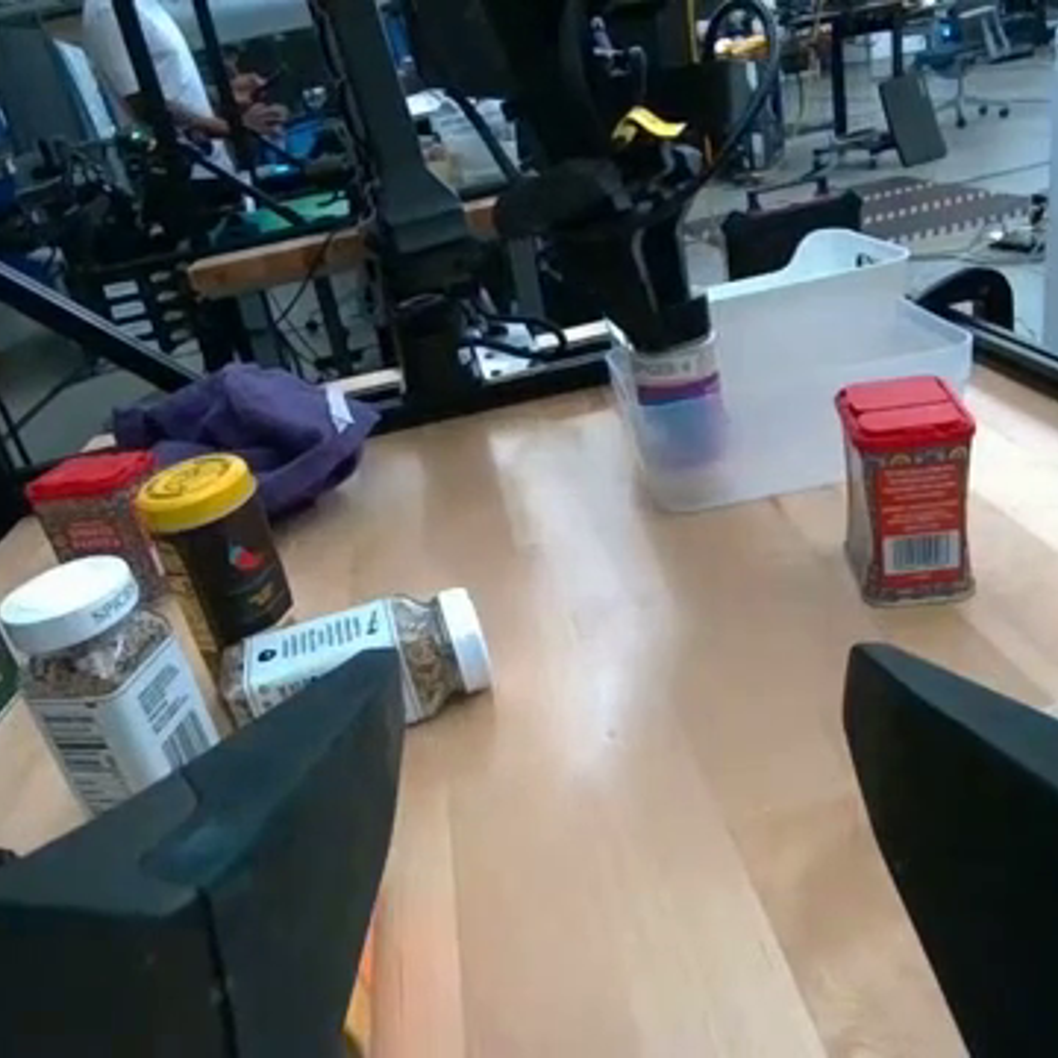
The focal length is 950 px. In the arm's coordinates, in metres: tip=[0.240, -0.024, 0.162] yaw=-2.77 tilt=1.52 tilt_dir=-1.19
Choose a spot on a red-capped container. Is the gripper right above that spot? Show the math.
Red-capped container: pixel (909, 427)
Going straight down, the gripper lands: below the image
Offset right in the image ≈ 0.127 m
Offset up in the image ≈ 0.274 m
Image right, in the arm's axes = (cos(yaw), sin(yaw)) = (cos(-2.77), sin(-2.77)) = (-0.932, -0.363)
Image up, in the arm's axes = (-sin(yaw), cos(yaw)) = (0.363, -0.932)
Move = offset right * image right + offset up * image up = 0.127 * (-0.932, -0.363) + 0.274 * (0.363, -0.932) = (-0.019, -0.301) m
Goal = tip + move = (0.240, -0.024) + (-0.019, -0.301) = (0.221, -0.325) m
Distance to move = sqrt((-0.019)^2 + (-0.301)^2) = 0.302 m
Lined up (within 0.02 m)? 0.302 >= 0.02, so no
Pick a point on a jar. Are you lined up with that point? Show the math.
Jar: pixel (107, 674)
Going straight down, the gripper lands: below the image
Offset right in the image ≈ -0.184 m
Offset up in the image ≈ 0.193 m
Image right, in the arm's axes = (cos(yaw), sin(yaw)) = (cos(-2.77), sin(-2.77)) = (-0.932, -0.363)
Image up, in the arm's axes = (-sin(yaw), cos(yaw)) = (0.363, -0.932)
Move = offset right * image right + offset up * image up = -0.184 * (-0.932, -0.363) + 0.193 * (0.363, -0.932) = (0.242, -0.113) m
Goal = tip + move = (0.240, -0.024) + (0.242, -0.113) = (0.482, -0.137) m
Distance to move = sqrt(0.242^2 + (-0.113)^2) = 0.267 m
Lined up (within 0.02 m)? 0.267 >= 0.02, so no
